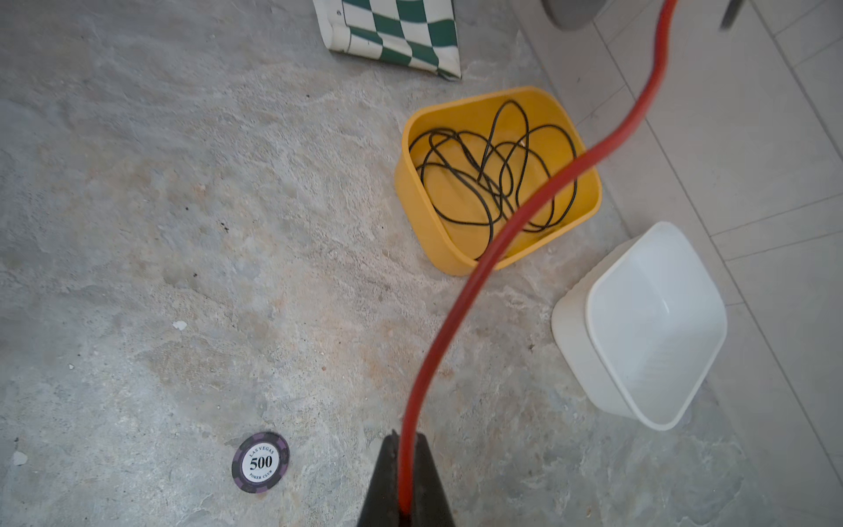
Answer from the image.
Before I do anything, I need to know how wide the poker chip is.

40 millimetres

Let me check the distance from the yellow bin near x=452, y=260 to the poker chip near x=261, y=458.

220 millimetres

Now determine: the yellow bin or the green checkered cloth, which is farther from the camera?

The green checkered cloth

